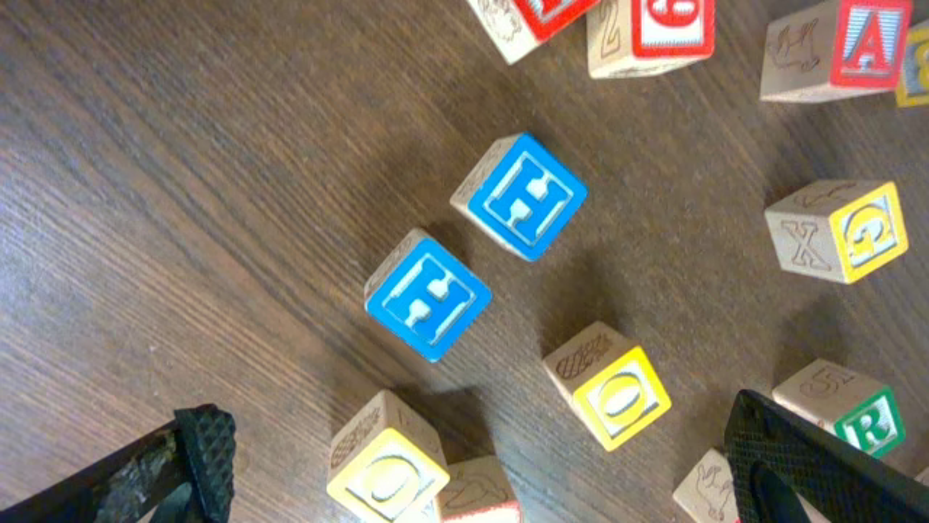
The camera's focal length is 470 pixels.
Q: Which side edge of the image does the block seen at (520, 195) fail to be nearer to than the cube seen at (836, 227), left or right?
A: right
Q: If the cube seen at (836, 227) switched sides relative to the gripper, would it end up on the camera's left?
A: yes
